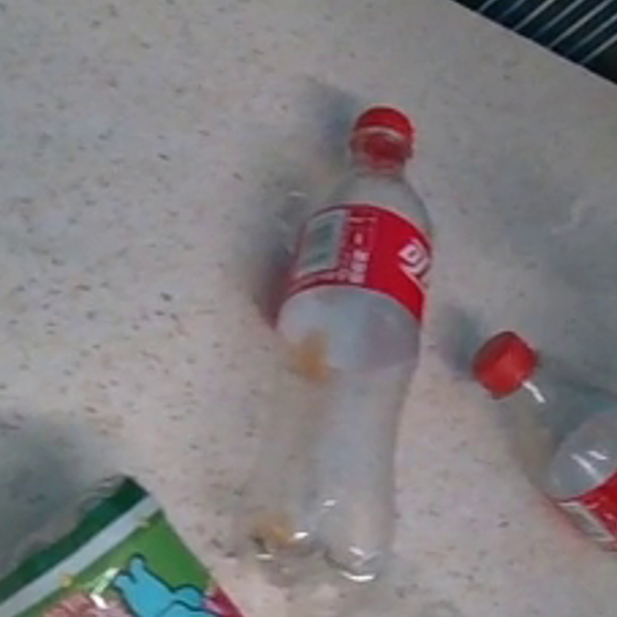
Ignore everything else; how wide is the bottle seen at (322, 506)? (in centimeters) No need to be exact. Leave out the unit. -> 6
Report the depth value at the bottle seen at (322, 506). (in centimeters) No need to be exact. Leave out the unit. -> 39
